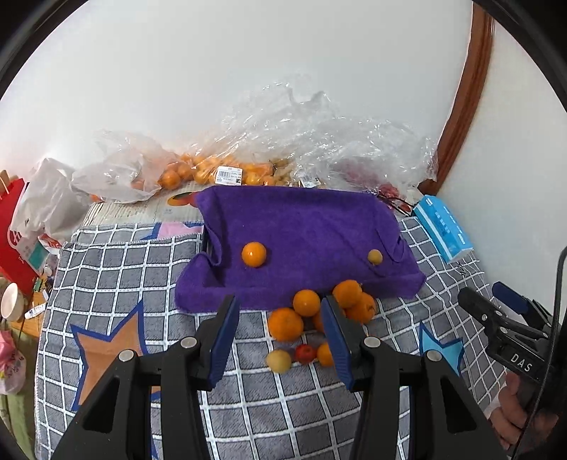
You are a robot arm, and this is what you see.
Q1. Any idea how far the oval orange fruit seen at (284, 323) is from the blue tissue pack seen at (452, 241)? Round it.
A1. 15 in

